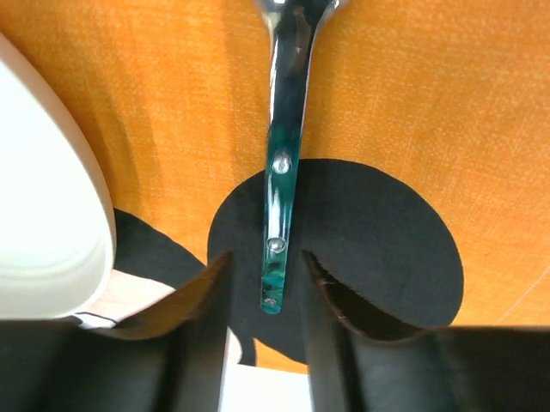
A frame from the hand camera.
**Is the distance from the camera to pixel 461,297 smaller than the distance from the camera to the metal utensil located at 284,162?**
No.

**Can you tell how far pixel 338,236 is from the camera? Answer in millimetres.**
The camera is 158 millimetres from pixel 338,236.

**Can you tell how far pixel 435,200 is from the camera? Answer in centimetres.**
The depth is 13.9 centimetres.

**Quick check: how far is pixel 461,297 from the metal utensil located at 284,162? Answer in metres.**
It's about 0.124 metres.

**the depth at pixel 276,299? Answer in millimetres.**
178 millimetres or so.

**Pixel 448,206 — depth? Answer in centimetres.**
The depth is 14.0 centimetres.

